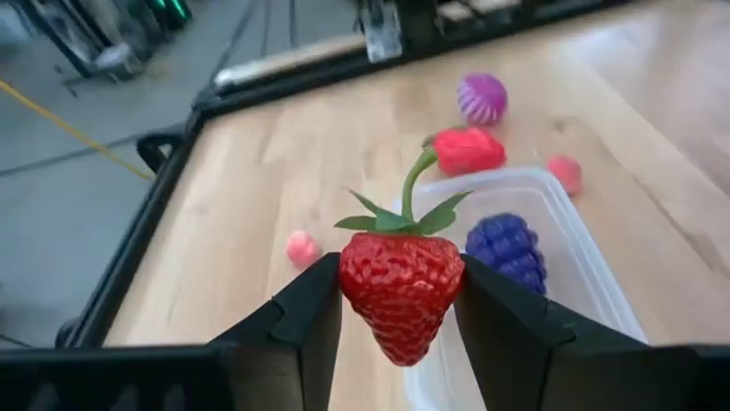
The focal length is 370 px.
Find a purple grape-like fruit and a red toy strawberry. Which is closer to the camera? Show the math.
Purple grape-like fruit: pixel (500, 240), depth ≈ 24.8 cm
Red toy strawberry: pixel (402, 267), depth ≈ 8.8 cm
Compare the depths: 8.8 < 24.8
Closer to the camera: red toy strawberry
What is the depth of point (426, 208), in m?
0.291
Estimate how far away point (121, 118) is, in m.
2.832
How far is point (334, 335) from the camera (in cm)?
8.5
